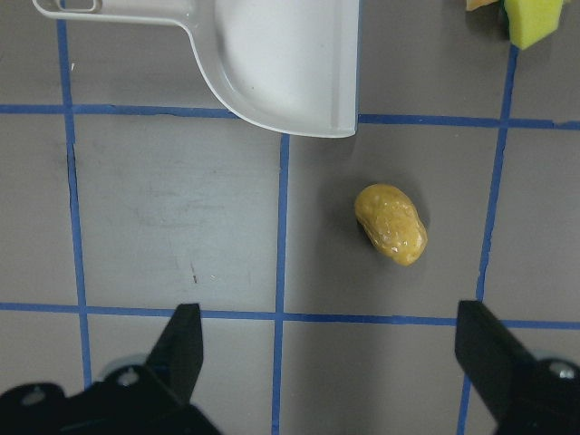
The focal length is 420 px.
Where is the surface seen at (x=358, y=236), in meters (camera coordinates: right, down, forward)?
(0.071, 0.024, 0.488)

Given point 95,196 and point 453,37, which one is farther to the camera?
point 95,196

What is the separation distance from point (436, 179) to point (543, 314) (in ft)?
0.701

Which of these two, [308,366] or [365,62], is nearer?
[365,62]

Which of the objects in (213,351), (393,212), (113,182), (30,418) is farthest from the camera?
(213,351)

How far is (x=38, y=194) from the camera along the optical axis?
0.479 m

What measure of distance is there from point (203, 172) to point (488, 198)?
12.64 inches

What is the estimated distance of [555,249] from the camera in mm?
490

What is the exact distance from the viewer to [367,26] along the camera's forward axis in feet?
1.444

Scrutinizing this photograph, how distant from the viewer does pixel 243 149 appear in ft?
1.534

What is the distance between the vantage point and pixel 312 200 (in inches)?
18.87

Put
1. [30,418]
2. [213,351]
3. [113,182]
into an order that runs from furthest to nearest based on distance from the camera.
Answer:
1. [213,351]
2. [113,182]
3. [30,418]

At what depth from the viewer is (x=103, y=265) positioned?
495mm

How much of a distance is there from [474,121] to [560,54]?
111 millimetres

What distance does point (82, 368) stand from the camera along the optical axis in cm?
52.4

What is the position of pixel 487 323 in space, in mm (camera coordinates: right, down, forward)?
(55, 31, 123)

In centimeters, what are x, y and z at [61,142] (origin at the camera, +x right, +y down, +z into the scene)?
(-26.0, -8.0, 46.7)

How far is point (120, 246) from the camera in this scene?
49.0 centimetres

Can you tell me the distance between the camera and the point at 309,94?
450mm

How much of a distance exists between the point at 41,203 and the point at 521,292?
0.567 meters

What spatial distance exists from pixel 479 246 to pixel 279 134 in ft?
0.864

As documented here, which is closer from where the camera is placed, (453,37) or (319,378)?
(453,37)

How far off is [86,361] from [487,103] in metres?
0.557
